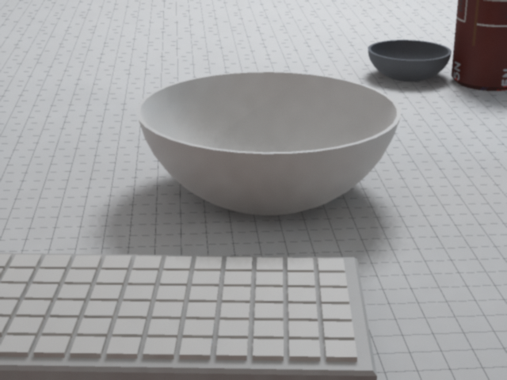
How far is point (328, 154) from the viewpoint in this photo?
0.616 meters

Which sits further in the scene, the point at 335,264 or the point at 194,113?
the point at 194,113

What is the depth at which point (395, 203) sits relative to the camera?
70.3 cm

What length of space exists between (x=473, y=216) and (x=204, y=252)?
0.202 metres

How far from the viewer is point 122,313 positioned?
1.711ft

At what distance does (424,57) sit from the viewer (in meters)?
1.040

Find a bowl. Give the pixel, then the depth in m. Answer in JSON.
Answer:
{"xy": [268, 127], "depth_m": 0.782}

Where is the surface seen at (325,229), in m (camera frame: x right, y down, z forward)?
(0.051, 0.028, 0.661)

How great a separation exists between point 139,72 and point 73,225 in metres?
0.398

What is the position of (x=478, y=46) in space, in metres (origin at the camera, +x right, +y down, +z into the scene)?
(0.230, -0.147, 0.952)

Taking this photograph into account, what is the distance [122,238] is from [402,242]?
0.637 ft

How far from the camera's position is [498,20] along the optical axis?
936mm

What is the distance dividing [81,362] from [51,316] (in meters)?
0.049

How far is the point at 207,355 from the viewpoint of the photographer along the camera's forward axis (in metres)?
0.483

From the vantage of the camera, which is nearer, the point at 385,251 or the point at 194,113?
the point at 385,251

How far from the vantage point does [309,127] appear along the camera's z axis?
77.5cm

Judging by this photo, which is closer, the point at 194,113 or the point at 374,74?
the point at 194,113

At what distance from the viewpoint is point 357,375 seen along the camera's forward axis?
0.474 meters
